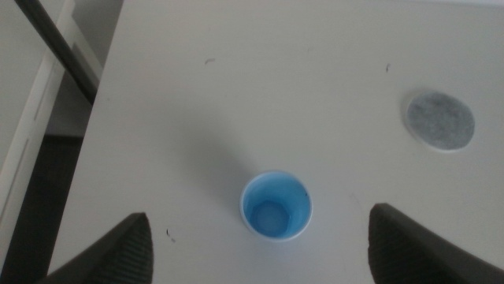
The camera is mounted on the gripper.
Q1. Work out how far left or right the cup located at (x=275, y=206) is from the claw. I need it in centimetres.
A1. right 2.4 cm

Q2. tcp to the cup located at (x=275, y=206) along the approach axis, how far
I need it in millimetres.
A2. approximately 263 mm

